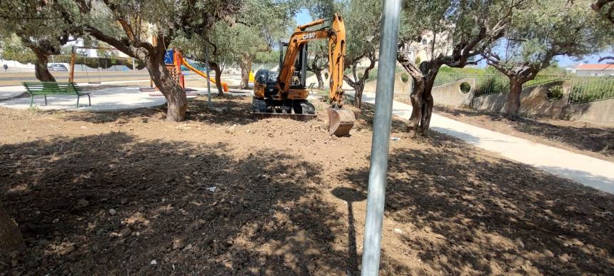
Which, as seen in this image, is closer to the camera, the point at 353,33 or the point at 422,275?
the point at 422,275

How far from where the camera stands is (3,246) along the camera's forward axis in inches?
103

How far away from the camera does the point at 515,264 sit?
3.08 m

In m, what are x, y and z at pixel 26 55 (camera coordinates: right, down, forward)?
(-26.40, -7.73, 30.17)

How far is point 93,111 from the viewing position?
1048 cm

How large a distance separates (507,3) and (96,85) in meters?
23.8

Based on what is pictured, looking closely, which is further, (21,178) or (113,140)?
(113,140)

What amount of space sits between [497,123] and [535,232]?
38.2 ft

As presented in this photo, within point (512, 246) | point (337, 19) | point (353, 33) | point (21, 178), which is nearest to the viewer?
point (512, 246)

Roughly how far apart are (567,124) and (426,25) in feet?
32.6

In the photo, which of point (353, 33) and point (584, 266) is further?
point (353, 33)

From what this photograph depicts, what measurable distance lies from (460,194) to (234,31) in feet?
44.7

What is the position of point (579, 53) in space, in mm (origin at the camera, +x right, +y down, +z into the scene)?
(11141, -3475, 13102)

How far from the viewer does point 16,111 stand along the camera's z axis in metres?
9.62

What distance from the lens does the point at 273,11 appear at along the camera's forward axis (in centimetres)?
983

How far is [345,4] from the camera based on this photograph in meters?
17.3

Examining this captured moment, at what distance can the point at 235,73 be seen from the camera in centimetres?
5756

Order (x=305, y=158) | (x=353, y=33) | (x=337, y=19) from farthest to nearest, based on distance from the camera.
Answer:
(x=353, y=33)
(x=337, y=19)
(x=305, y=158)

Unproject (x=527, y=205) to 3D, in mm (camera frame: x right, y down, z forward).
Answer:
(3172, 974, 4598)

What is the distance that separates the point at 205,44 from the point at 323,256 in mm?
12678

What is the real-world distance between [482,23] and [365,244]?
23.4 ft

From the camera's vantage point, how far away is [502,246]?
133 inches

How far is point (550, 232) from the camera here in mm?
3764
